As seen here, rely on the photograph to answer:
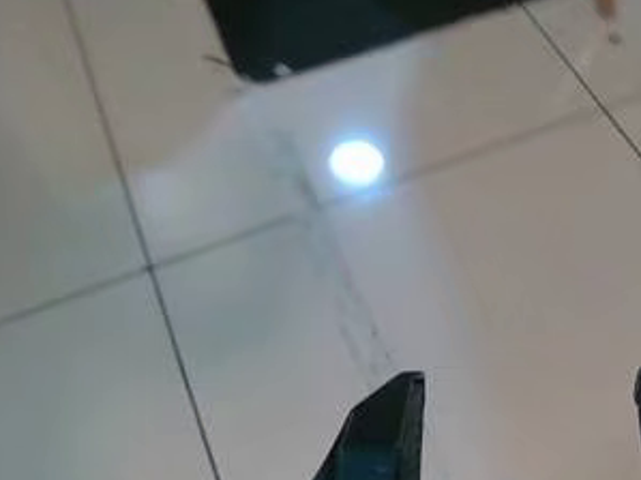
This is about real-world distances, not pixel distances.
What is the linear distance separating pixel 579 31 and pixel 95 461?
0.743 metres

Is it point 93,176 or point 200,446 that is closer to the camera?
point 200,446

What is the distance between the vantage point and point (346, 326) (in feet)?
2.849

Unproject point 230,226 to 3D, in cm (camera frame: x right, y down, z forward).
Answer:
(-9.4, -1.4, 95.9)

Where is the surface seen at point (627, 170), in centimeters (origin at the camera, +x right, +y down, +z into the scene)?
(33.6, -7.7, 92.4)

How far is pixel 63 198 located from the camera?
1012 millimetres

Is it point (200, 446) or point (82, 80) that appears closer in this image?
point (200, 446)

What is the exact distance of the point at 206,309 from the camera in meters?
0.904

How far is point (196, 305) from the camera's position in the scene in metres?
0.909

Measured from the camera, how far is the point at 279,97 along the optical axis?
106.0cm

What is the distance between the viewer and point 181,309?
908mm

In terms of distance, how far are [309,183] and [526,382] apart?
13.20 inches

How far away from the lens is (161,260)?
0.945 metres

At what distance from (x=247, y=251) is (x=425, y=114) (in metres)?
0.265

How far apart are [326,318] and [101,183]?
31.8 cm

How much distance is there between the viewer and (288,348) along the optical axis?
2.841 feet

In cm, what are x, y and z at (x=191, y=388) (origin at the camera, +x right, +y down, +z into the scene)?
(-12.2, 14.4, 85.6)

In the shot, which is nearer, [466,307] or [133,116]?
[466,307]

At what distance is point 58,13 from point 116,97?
0.185 metres

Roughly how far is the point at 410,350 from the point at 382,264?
0.105 meters

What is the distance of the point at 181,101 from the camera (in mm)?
1076
